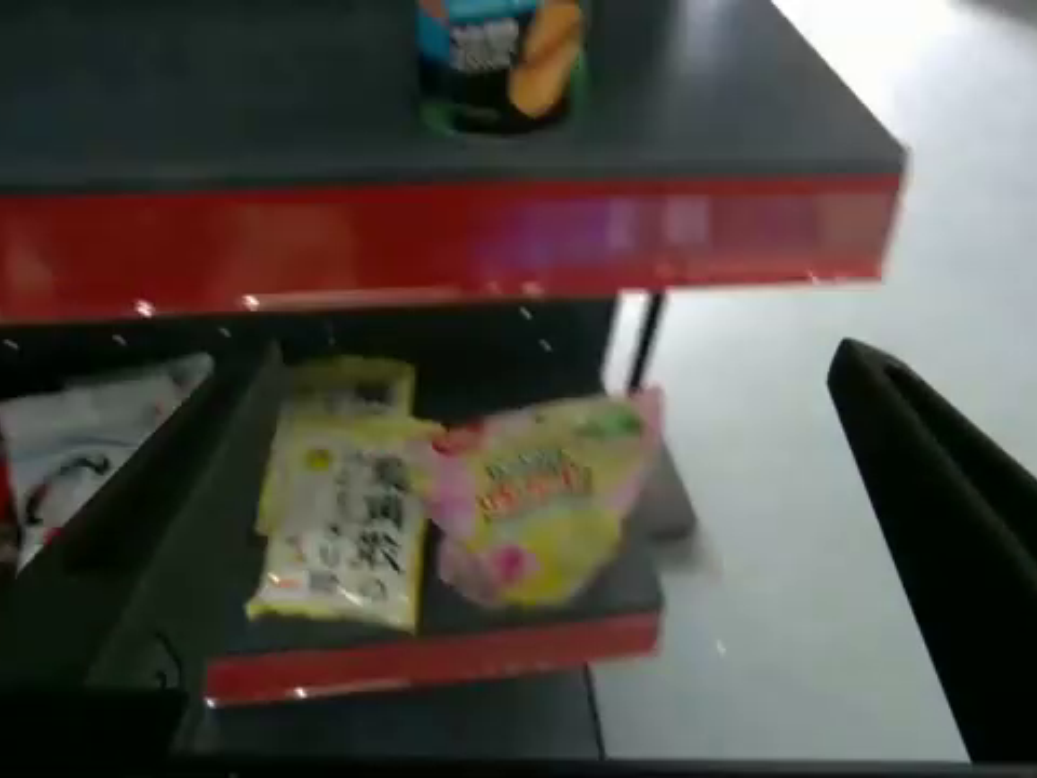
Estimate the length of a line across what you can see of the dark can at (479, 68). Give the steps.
Actual size ~ 5.5 cm
Endpoints: (420, 68), (582, 68)
Size in pixels = 582 - 420 = 162 px
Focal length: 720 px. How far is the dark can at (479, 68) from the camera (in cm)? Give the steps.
Depth = focal length * actual size / size in pixels = 720 * 5.5 / 162 = 24.4 cm
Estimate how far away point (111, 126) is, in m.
0.254
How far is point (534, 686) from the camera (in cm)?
93.7
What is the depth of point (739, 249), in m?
0.265
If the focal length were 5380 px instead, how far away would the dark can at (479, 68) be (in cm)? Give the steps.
Depth = focal length * actual size / size in pixels = 5380 * 5.5 / 162 = 182.7 cm
